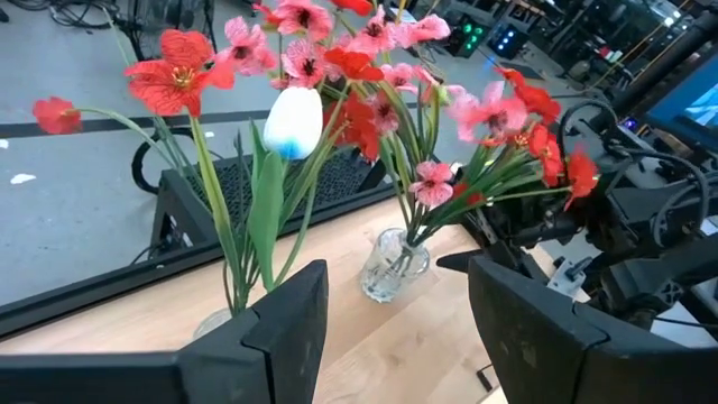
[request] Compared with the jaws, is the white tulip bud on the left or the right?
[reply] left
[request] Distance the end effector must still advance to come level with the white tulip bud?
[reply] approximately 13.0 cm
